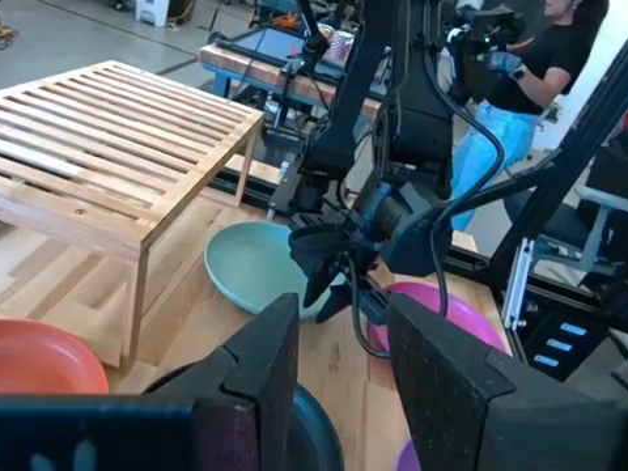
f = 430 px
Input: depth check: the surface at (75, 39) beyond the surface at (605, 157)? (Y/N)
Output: Y
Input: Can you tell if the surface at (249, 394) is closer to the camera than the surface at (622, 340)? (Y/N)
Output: Y
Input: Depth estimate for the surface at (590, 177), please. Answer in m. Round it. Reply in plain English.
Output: 2.3 m or so.
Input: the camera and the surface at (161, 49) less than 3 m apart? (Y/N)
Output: N
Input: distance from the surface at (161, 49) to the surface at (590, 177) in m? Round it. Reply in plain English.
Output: I'd say 4.2 m.
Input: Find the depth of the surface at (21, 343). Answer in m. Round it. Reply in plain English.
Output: Its depth is about 0.4 m.
